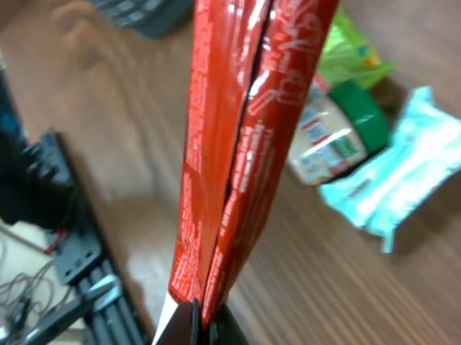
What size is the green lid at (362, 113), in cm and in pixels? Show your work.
Real span ≈ 6.4 cm
Opposite edges: (341, 82), (384, 146)
Apparent span = √((384 - 341)² + (146 - 82)²) = 77 px
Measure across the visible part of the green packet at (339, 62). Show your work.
Real span ≈ 5.8 cm
Opposite edges: (323, 77), (366, 39)
Apparent span = √((366 - 323)² + (77 - 39)²) = 57 px
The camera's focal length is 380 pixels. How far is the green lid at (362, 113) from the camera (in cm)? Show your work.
Depth = focal length × real span / apparent span = 380 × 6.4 / 77 = 31.6 cm
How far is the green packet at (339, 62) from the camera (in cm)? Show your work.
Depth = focal length × real span / apparent span = 380 × 5.8 / 57 = 38.7 cm
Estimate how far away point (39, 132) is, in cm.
61.5
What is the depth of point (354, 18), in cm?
41.0
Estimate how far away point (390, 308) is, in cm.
30.2
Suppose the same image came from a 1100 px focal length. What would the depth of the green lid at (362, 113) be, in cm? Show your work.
Depth = focal length × real span / apparent span = 1100 × 6.4 / 77 = 91.4 cm
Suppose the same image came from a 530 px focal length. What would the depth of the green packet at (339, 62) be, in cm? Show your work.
Depth = focal length × real span / apparent span = 530 × 5.8 / 57 = 53.9 cm
